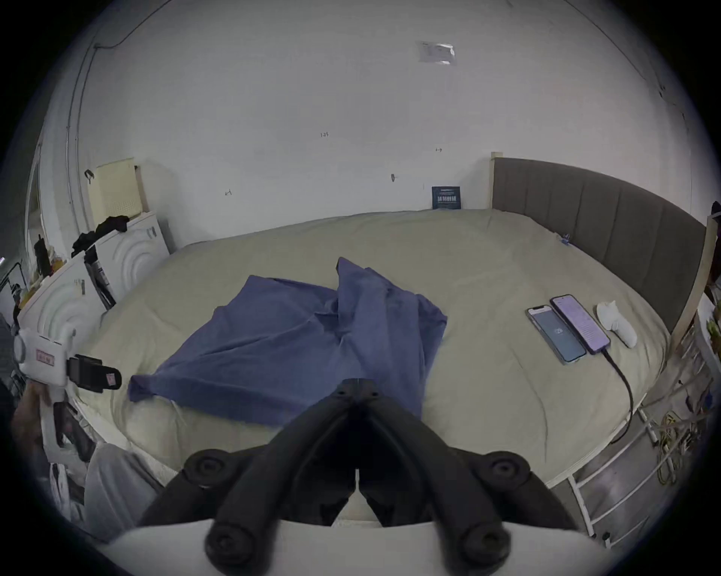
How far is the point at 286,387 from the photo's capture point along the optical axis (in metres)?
0.267

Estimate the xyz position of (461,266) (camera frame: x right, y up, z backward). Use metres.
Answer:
(0.254, 0.056, -0.498)

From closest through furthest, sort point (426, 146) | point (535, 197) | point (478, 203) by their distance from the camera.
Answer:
point (535, 197) < point (426, 146) < point (478, 203)

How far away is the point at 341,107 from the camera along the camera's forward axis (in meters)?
0.847

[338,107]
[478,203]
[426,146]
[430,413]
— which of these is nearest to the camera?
[430,413]

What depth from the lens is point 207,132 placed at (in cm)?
83.4

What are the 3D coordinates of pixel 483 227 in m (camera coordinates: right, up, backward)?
(0.468, 0.231, -0.707)

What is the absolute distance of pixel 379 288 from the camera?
1.163ft

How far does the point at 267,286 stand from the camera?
0.485 metres

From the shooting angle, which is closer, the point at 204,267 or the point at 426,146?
the point at 204,267

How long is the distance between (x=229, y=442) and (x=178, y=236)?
64.35 inches

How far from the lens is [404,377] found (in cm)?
23.4

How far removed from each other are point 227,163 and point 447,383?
4.723ft

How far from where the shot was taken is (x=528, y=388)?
0.713ft

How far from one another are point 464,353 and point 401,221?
709 millimetres

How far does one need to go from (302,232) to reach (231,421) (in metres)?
0.821

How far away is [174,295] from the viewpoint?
0.538 m

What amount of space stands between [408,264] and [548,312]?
35.0cm

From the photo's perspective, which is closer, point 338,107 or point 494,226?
point 494,226

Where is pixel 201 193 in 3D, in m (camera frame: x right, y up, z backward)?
(-1.027, 0.612, -1.038)

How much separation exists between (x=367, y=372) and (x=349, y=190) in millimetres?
1063

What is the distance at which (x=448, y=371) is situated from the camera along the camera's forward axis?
0.895 ft

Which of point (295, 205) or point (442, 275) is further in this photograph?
point (295, 205)
